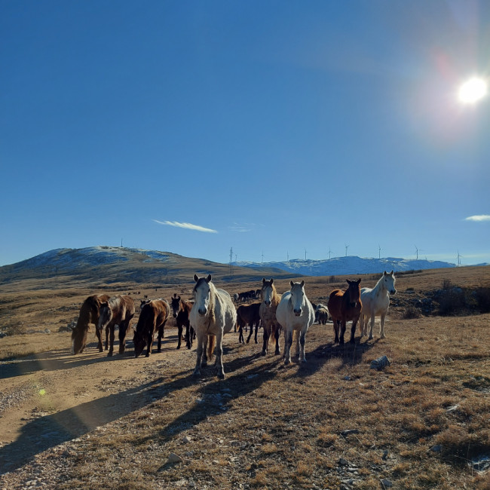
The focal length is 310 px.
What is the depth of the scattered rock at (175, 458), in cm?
459.4
